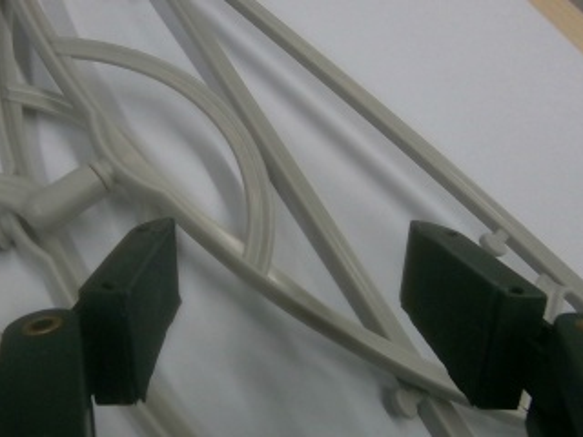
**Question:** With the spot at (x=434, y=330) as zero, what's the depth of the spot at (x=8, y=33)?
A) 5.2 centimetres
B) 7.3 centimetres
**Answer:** B) 7.3 centimetres

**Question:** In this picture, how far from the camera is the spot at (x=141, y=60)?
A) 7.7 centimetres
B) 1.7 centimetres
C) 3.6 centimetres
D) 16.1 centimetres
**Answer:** D) 16.1 centimetres

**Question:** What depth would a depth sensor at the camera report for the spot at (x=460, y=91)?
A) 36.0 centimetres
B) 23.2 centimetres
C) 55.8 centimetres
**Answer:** B) 23.2 centimetres

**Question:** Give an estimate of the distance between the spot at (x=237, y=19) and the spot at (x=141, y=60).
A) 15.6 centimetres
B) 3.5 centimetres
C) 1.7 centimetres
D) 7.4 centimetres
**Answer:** D) 7.4 centimetres

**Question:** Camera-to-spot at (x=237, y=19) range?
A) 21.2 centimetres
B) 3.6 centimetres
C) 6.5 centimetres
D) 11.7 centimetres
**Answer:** A) 21.2 centimetres

